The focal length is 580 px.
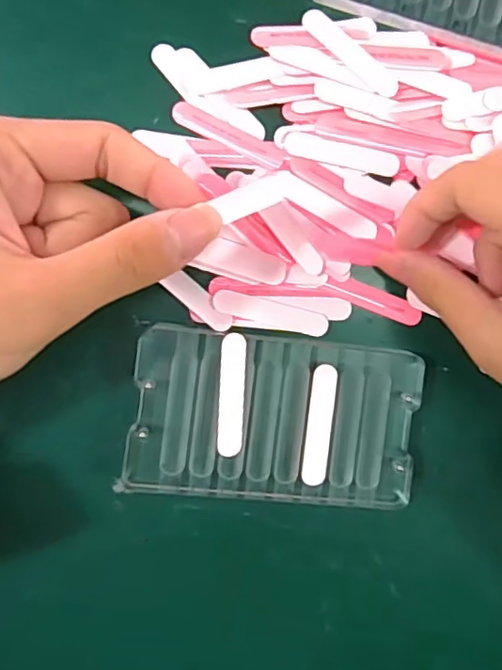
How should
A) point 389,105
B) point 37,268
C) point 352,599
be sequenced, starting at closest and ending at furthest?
point 37,268 < point 389,105 < point 352,599

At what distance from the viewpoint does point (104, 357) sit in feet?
0.842

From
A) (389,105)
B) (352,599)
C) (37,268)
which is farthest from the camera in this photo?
(352,599)

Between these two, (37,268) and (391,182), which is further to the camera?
(391,182)

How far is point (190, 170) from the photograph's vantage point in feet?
0.794

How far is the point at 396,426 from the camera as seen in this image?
0.263 meters

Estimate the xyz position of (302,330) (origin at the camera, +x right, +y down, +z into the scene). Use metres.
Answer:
(0.023, -0.002, 0.256)

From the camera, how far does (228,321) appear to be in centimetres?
25.4

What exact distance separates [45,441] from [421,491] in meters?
0.166

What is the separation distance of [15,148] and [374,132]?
0.466ft

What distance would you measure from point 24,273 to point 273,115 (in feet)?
0.423

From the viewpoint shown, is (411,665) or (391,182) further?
(411,665)

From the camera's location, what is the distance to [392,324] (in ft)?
0.855

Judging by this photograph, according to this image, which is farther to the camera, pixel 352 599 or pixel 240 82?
pixel 352 599

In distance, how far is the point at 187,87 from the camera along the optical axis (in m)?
0.243

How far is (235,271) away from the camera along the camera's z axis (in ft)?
0.824

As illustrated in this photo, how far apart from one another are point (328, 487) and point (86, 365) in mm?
116

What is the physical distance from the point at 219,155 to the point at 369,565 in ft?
0.636

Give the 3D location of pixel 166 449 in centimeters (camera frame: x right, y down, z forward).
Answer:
(-3.4, 4.6, 25.1)

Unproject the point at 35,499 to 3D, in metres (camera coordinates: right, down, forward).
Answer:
(-0.090, 0.068, 0.263)

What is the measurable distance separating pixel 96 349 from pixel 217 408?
0.189 feet

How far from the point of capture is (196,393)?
9.81 inches

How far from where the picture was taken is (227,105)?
244mm
